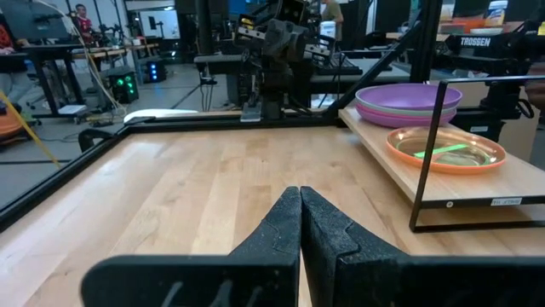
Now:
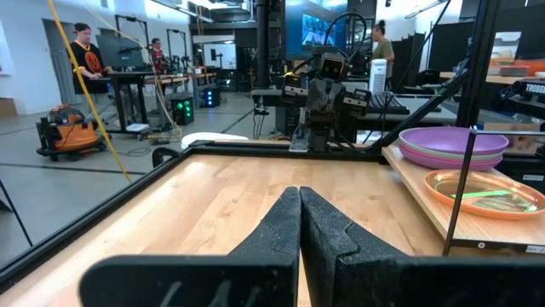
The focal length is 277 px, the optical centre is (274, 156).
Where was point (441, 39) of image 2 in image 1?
[385, 1]
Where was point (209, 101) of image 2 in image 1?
[154, 76]
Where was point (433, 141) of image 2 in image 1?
[390, 99]
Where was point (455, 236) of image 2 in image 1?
[423, 198]
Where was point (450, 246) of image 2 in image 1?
[418, 209]
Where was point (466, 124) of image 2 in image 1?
[419, 79]
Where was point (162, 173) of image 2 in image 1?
[92, 159]
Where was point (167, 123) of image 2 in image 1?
[107, 102]
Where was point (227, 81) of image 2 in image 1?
[172, 52]
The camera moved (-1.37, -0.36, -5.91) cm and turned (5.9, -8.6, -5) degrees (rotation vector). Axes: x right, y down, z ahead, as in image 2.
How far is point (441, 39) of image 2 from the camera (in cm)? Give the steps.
In image 1: (385, 1)
Lens distortion: small
Without the rotation = (385, 1) rotated by (-5.9, 8.6, 5) degrees = (442, 38)
Parallax in x = 442 - 441 = 1 px, too small to triangulate
Depth ≈ 350.6 cm
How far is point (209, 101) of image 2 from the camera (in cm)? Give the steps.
In image 1: (154, 76)
Lens distortion: small
Without the rotation = (154, 76) rotated by (-5.9, 8.6, 5) degrees = (208, 102)
Parallax in x = 208 - 209 = -1 px, too small to triangulate
Depth ≈ 499.6 cm
